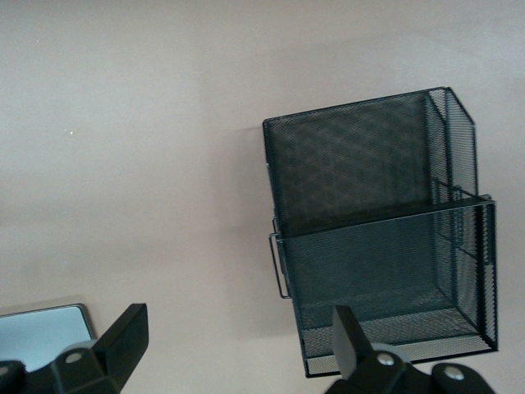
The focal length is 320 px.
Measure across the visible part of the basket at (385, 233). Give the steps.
Physical span ≈ 35.6 cm
Opposite edges: (362, 101), (403, 348)
Span in pixels = √((403 - 362)² + (348 - 101)²) = 250 px
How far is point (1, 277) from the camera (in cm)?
55.8
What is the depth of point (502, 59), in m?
0.46
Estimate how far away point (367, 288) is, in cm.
54.1
